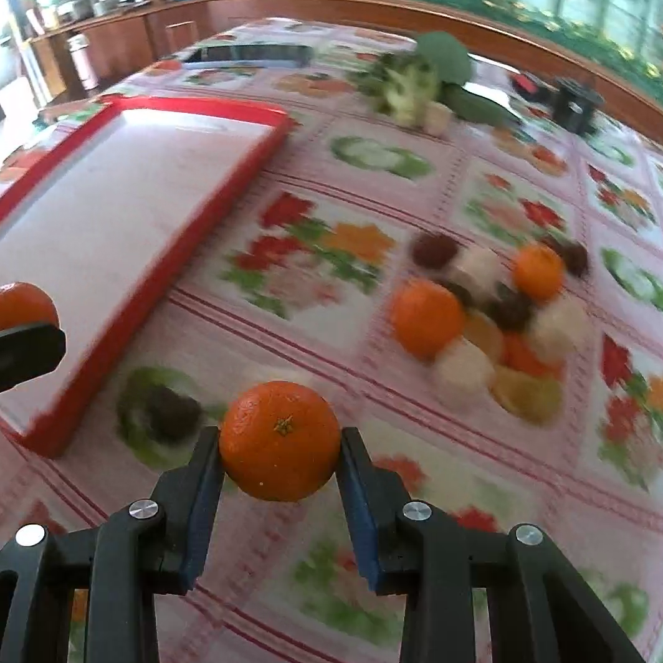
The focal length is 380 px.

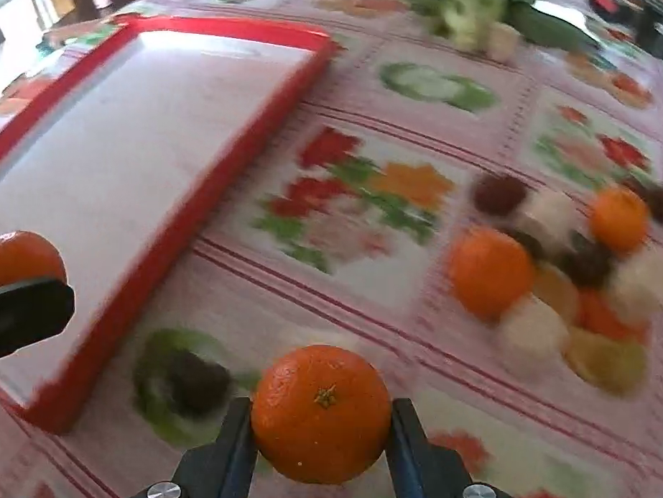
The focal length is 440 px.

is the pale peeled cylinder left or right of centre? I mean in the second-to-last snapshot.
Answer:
right
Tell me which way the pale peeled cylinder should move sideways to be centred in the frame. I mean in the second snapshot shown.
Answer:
left
